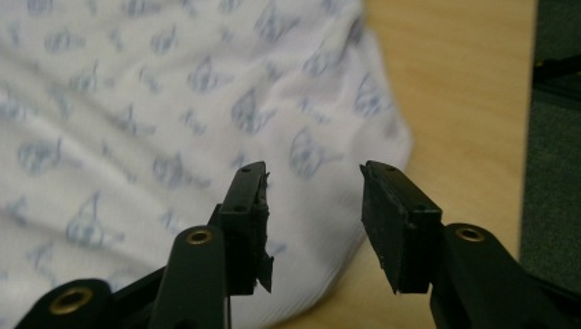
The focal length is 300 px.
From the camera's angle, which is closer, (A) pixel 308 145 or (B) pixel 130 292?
(B) pixel 130 292

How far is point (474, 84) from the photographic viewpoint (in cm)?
20.8

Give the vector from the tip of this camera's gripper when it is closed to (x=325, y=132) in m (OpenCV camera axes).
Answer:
(0.012, -0.025, 0.064)

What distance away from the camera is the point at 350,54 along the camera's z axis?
20.8 centimetres

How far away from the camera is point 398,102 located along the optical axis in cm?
20.1

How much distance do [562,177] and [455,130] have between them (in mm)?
1065

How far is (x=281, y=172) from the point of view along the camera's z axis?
6.56 inches

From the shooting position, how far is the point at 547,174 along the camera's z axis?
946 mm

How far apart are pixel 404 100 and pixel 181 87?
0.494ft

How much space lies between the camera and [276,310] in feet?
0.455

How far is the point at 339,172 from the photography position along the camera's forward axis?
6.50 inches

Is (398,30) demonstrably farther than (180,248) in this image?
Yes

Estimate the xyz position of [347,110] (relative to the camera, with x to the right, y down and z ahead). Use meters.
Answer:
(0.036, -0.034, 0.186)

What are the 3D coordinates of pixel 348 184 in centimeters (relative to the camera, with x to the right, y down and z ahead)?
(3.2, 1.1, 16.3)

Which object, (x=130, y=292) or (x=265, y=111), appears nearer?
(x=130, y=292)

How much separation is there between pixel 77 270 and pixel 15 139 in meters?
0.093

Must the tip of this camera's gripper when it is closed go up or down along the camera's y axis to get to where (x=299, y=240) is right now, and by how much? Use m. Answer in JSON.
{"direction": "down", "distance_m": 0.031}

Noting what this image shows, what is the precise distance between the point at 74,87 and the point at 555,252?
1133mm

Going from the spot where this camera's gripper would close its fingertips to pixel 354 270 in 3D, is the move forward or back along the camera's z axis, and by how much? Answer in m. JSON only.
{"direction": "forward", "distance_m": 0.039}

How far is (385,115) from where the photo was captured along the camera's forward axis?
0.605ft

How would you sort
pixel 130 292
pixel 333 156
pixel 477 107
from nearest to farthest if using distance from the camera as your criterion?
pixel 130 292 → pixel 333 156 → pixel 477 107

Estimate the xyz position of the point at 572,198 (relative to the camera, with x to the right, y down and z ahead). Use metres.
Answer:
(0.861, 0.103, 0.904)

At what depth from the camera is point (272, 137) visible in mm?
178

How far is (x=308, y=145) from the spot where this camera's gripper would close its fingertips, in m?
0.061

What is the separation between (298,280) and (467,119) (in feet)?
0.497

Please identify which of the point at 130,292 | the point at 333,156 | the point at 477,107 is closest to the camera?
the point at 130,292

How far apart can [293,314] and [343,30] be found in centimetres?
19.1
